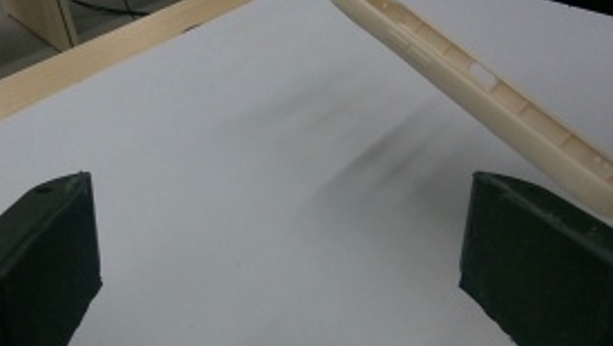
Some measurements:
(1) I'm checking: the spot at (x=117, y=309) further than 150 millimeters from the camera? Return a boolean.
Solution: True
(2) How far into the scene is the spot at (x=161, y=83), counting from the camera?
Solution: 397 millimeters.
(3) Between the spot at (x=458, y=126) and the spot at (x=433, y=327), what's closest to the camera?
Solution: The spot at (x=433, y=327).
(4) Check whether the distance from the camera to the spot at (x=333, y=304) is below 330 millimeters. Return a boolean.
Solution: True
